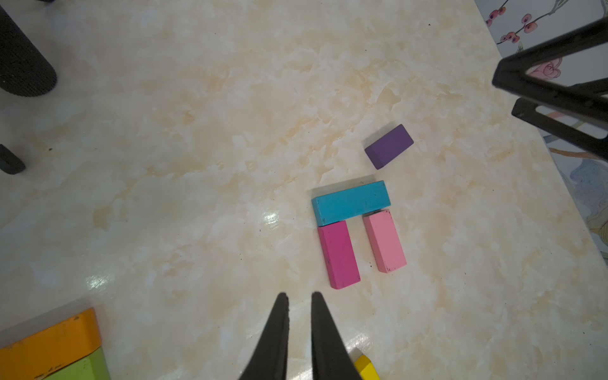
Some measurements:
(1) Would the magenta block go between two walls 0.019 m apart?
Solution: No.
